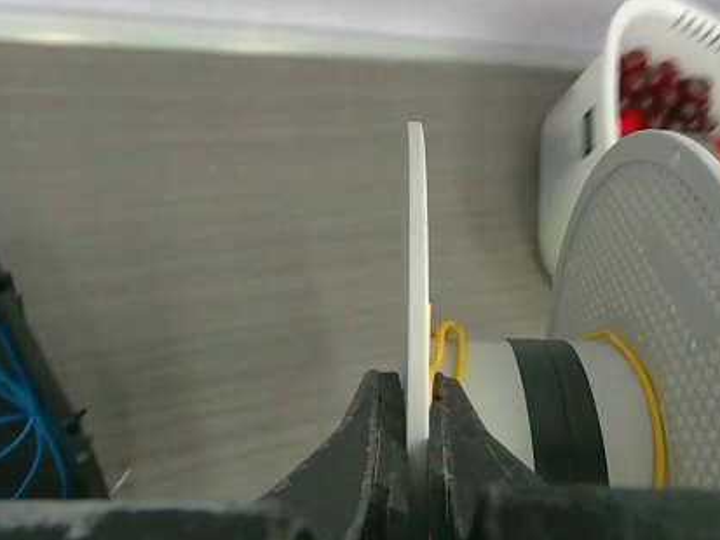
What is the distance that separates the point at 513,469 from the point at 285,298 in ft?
1.476

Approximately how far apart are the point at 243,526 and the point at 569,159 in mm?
606

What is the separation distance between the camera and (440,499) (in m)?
0.080

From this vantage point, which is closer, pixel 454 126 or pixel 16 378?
pixel 16 378

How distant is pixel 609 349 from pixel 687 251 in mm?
46

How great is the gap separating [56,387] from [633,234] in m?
0.324

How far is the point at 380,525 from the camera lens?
0.238ft

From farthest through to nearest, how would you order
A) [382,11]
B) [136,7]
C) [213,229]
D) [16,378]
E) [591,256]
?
[382,11]
[136,7]
[213,229]
[16,378]
[591,256]

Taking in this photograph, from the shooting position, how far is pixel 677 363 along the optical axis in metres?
0.152

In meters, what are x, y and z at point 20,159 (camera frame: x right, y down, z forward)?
(-0.233, -0.076, 0.500)

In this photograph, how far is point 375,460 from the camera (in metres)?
0.094

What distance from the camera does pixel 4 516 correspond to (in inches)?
1.42

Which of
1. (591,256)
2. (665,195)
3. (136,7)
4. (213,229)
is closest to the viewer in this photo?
(665,195)

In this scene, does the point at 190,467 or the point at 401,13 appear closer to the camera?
the point at 190,467

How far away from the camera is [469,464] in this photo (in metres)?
0.091

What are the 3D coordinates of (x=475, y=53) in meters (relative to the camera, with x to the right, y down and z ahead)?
(0.119, -0.222, 0.706)

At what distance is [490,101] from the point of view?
2.241 feet

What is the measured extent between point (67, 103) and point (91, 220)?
0.093m

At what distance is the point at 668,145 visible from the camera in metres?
0.160

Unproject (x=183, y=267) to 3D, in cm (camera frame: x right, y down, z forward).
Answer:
(-12.7, -0.1, 51.4)

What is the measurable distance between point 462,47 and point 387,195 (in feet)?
0.683

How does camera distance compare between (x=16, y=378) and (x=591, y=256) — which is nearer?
(x=591, y=256)

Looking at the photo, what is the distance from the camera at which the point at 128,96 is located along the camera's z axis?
546mm
